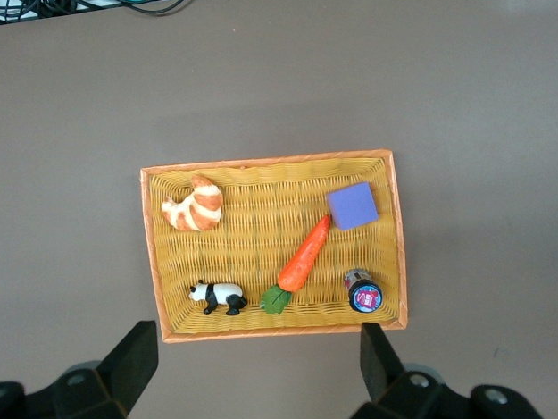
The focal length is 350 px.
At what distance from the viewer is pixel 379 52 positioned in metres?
0.583

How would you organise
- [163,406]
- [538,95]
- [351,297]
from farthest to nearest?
[163,406] → [538,95] → [351,297]

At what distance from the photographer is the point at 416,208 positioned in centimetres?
59.5

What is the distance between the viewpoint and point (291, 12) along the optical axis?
0.585 metres

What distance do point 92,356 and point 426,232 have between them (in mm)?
640

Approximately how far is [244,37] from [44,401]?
60.1cm

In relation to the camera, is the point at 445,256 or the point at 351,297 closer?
the point at 351,297

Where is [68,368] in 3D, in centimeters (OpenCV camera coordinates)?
(-38.7, 29.2, 63.0)

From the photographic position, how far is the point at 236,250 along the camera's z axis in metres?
0.607

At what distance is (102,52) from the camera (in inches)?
23.62

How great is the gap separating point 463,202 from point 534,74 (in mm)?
242

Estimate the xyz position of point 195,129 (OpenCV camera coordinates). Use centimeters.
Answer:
(-14.5, -13.9, 60.1)

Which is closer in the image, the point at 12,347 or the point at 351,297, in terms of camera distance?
the point at 351,297

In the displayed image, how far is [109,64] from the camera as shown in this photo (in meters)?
0.601

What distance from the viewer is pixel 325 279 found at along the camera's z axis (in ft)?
1.979

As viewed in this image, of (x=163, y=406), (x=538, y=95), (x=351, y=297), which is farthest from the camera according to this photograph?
(x=163, y=406)

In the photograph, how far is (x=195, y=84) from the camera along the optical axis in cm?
59.7

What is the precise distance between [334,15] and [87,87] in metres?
0.444

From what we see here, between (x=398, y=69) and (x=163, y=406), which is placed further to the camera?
(x=163, y=406)

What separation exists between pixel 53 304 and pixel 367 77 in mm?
688

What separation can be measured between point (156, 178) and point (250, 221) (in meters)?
0.170

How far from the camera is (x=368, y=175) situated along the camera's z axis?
0.570 m

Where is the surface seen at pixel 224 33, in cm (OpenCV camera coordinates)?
(-9.3, -30.1, 59.1)
